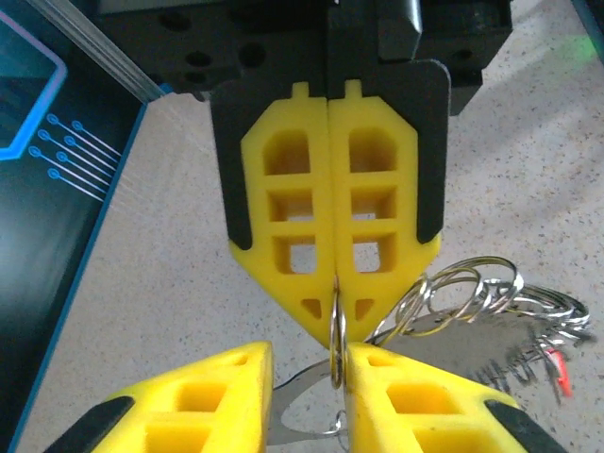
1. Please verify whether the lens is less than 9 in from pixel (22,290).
No.
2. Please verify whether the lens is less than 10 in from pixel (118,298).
No.
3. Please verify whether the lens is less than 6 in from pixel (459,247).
No.
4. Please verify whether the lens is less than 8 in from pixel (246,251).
Yes.
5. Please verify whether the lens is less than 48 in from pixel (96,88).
Yes.
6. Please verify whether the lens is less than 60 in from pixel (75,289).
Yes.
